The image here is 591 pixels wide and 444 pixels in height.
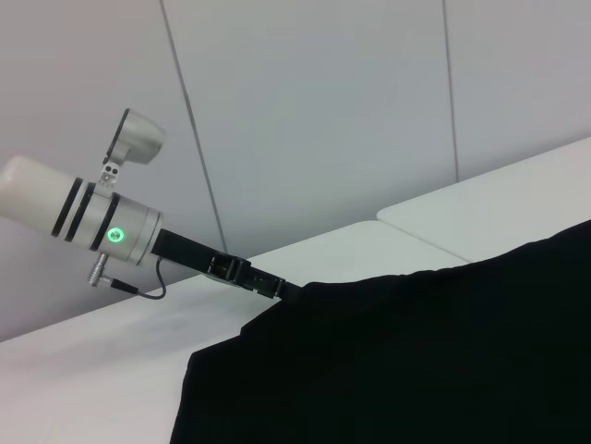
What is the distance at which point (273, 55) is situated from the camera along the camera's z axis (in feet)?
2.444

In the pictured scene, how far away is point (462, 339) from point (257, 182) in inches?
15.52

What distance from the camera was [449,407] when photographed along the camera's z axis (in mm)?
418

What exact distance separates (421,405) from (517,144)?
25.47 inches

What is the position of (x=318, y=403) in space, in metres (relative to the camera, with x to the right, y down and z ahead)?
(0.014, 0.143, 0.446)

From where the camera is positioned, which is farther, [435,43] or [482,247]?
[435,43]

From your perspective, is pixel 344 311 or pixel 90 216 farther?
pixel 344 311

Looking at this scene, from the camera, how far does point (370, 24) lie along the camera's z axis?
78.4 centimetres

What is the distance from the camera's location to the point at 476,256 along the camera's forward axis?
0.644m

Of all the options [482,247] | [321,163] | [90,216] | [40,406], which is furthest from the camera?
[321,163]

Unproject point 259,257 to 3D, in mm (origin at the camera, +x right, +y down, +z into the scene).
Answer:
(-58, 47, 766)

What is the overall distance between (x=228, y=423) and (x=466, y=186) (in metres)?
0.571

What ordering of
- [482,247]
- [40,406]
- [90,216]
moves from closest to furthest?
[90,216], [40,406], [482,247]

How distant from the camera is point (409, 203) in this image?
0.850 meters

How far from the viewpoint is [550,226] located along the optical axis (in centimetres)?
68.1

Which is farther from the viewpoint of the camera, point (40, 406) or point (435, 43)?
point (435, 43)

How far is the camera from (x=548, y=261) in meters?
0.592

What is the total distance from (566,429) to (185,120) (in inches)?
21.66

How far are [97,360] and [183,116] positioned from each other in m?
0.318

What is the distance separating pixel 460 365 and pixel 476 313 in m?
0.083

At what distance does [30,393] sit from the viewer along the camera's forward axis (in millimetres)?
554

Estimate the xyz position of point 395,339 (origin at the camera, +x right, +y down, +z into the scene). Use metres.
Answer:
(0.086, 0.105, 0.509)

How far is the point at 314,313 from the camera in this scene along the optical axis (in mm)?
575
